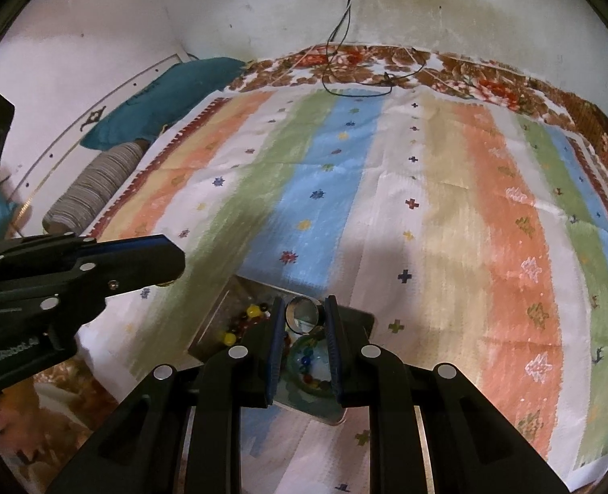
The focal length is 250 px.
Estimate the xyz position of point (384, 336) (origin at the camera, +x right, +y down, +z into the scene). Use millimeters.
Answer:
(79, 89, 226)

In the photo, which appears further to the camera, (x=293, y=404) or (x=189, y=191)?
(x=189, y=191)

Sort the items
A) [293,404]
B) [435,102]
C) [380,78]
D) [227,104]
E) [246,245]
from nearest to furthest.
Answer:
1. [293,404]
2. [246,245]
3. [435,102]
4. [380,78]
5. [227,104]

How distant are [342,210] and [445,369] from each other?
0.284 metres

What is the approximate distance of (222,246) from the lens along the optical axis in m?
0.332

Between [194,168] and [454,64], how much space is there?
857mm

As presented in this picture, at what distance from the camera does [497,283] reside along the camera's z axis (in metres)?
0.224

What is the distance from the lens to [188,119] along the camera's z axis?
0.687 meters

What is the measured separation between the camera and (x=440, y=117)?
439 millimetres

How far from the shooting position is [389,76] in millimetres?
603

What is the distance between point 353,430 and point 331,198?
11.53 inches

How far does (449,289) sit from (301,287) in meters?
0.168

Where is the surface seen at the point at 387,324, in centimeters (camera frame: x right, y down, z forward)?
(8.4, 7.8, 23.3)

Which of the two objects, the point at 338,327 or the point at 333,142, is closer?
the point at 338,327

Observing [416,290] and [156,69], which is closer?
[416,290]

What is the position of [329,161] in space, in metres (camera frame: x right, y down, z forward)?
(0.043, -0.146, 0.402)

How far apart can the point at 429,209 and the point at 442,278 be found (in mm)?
104

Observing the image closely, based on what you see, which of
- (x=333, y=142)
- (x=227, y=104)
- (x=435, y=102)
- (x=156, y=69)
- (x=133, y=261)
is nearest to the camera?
(x=133, y=261)

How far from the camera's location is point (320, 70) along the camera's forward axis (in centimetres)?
70.1

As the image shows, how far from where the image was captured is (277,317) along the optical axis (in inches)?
4.02

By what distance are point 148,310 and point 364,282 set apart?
285 mm

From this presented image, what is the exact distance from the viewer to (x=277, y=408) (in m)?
0.196

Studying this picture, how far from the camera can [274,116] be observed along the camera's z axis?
0.551 meters
